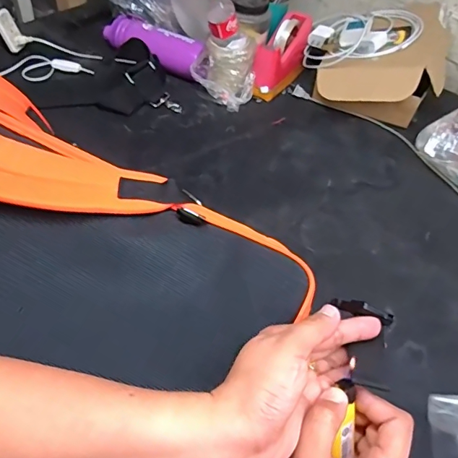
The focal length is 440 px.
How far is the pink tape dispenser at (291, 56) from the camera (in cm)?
94.4
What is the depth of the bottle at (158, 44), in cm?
94.5
